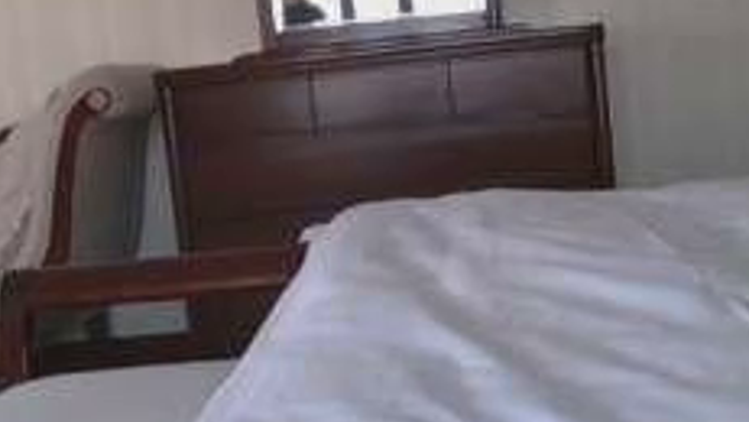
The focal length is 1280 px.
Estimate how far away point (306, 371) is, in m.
0.942
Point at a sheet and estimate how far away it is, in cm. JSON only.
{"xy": [491, 420], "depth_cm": 74.6}
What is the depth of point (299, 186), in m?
3.370
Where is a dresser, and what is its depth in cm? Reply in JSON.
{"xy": [286, 137], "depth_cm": 335.8}
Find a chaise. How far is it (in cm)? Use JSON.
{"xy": [14, 193], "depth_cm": 330.3}
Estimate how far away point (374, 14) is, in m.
3.745
